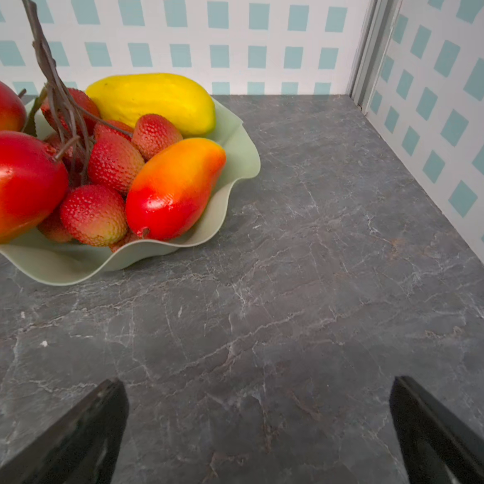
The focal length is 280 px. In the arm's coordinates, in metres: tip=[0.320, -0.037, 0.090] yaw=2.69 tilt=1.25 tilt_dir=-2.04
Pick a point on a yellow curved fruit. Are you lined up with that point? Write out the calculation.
Yellow curved fruit: at (151, 101)
Where the gripper would land if lowered straight down: (249, 449)
Offset right in the picture: about -0.090 m
Offset up in the picture: about 0.220 m
Picture right, in the arm's axes = (cos(yaw), sin(yaw)) = (cos(2.69), sin(2.69)) = (-0.900, 0.436)
Picture up, in the arm's axes = (-sin(yaw), cos(yaw)) = (-0.436, -0.900)
Move = offset right * picture right + offset up * picture up = -0.090 * (-0.900, 0.436) + 0.220 * (-0.436, -0.900) = (-0.015, -0.237) m
New position = tip + move = (0.320, -0.037) + (-0.015, -0.237) = (0.305, -0.274) m
Distance to move = sqrt((-0.015)^2 + (-0.237)^2) = 0.237 m
Lined up (within 0.02 m)? 0.237 >= 0.02, so no
